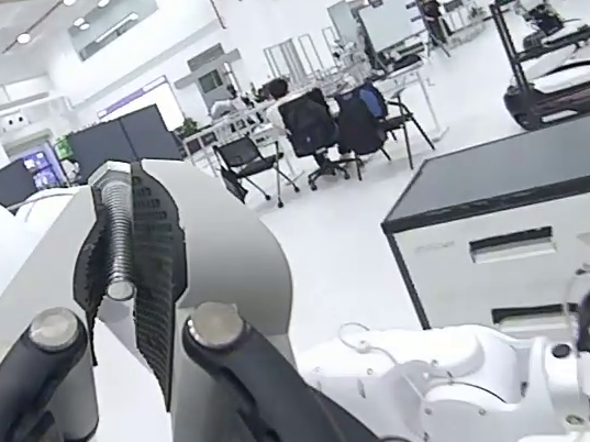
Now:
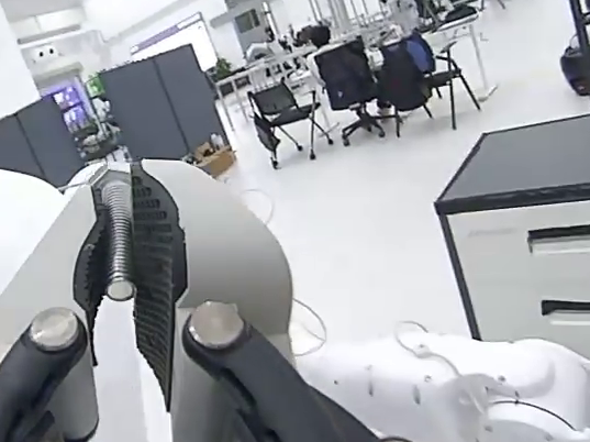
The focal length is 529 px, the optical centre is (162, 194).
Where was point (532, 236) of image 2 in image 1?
[473, 247]
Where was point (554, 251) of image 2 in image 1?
[495, 259]
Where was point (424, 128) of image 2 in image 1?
[384, 170]
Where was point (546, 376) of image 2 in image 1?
[474, 354]
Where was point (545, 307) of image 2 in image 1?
[495, 316]
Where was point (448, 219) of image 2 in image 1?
[395, 237]
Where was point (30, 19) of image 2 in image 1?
out of view
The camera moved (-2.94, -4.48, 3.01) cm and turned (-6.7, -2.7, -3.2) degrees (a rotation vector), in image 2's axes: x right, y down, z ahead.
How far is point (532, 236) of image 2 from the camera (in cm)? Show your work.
Match in image 1: (473, 247)
Lens distortion: too large to triangulate
Depth by eye ≈ 72.4 cm
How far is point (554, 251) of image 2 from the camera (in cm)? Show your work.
Match in image 1: (495, 259)
Lens distortion: too large to triangulate
Depth by eye ≈ 70.9 cm
